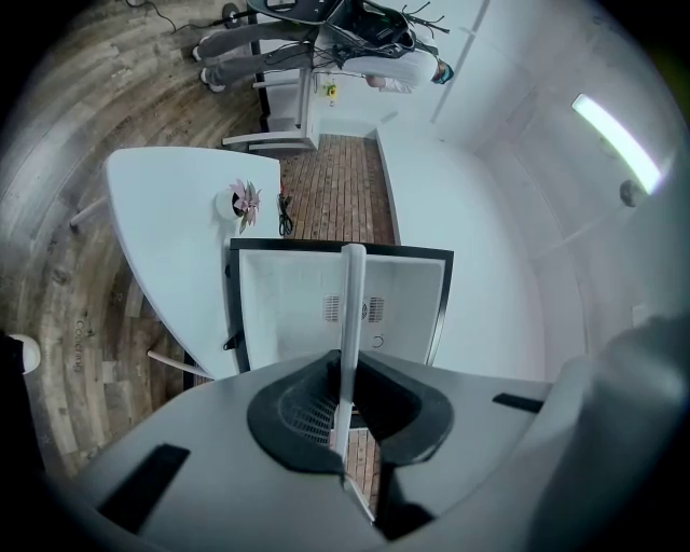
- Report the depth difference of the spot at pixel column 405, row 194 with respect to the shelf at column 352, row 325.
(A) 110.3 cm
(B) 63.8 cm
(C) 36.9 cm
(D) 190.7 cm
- A
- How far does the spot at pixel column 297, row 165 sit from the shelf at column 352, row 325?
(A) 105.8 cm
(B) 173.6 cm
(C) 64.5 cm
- B
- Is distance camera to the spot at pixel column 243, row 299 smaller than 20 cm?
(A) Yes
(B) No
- B
